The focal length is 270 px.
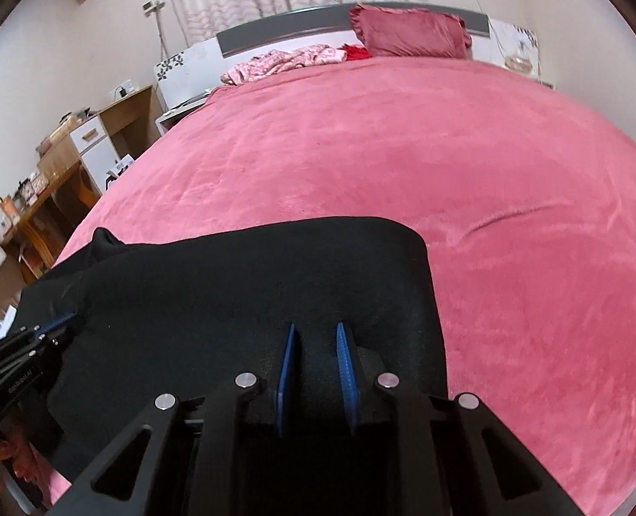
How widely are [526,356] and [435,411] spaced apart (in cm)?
8.3

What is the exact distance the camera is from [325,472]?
0.264 feet

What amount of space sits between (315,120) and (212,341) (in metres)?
0.340

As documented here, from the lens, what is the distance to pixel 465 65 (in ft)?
2.780

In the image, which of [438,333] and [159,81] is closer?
[438,333]

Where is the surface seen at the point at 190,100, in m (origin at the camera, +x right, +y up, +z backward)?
(-0.845, 1.064, -1.394)

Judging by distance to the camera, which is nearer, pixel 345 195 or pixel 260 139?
pixel 345 195

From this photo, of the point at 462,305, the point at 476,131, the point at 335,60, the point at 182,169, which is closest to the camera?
the point at 462,305

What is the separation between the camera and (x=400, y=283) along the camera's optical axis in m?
0.123

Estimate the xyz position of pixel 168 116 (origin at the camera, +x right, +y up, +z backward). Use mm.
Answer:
(-993, 955, -1372)

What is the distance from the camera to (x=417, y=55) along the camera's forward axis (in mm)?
1136

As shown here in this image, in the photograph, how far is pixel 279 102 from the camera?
492 mm

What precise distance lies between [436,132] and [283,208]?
8.47 inches

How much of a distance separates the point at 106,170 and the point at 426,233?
1.699m

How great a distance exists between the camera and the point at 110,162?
114.3 cm

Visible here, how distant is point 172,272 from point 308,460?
14.0 centimetres

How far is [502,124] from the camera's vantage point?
283 mm

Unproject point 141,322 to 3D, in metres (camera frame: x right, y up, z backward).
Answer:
(-0.119, -0.043, -0.145)

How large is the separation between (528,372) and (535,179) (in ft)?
0.651

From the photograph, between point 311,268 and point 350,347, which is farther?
point 311,268

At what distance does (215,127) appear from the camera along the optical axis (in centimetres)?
46.5

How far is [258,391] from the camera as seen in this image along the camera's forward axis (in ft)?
0.236

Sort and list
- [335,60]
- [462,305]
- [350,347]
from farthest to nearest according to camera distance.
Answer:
[335,60], [462,305], [350,347]
